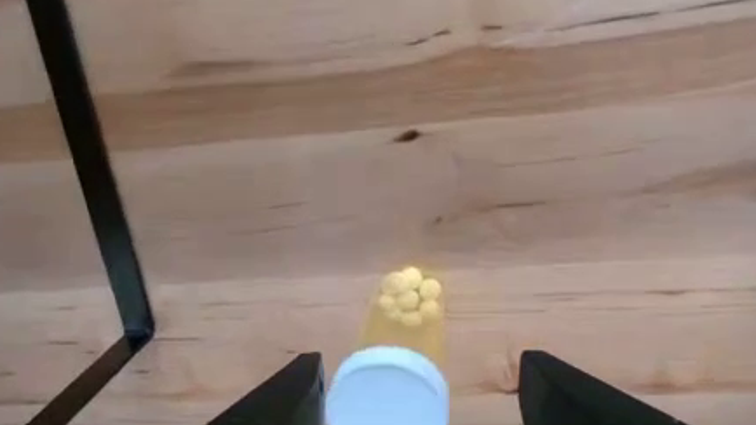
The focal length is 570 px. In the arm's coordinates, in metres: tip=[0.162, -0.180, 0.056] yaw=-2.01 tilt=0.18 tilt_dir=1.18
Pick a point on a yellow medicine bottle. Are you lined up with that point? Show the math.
Yellow medicine bottle: at (387, 391)
Spot straight below the gripper: (454, 255)
Offset right in the image ~ -0.010 m
Offset up in the image ~ -0.009 m
Image right, in the arm's axes = (cos(yaw), sin(yaw)) = (cos(-2.01), sin(-2.01)) = (-0.425, -0.905)
Image up, in the arm's axes = (-sin(yaw), cos(yaw)) = (0.905, -0.425)
Move = offset right * image right + offset up * image up = -0.010 * (-0.425, -0.905) + (-0.009) * (0.905, -0.425) = (-0.004, 0.013) m
Goal = tip + move = (0.162, -0.180) + (-0.004, 0.013) = (0.158, -0.167) m
Distance to move = sqrt((-0.004)**2 + 0.013**2) = 0.014 m
Lined up (within 0.02 m)? 0.014 < 0.02, so yes
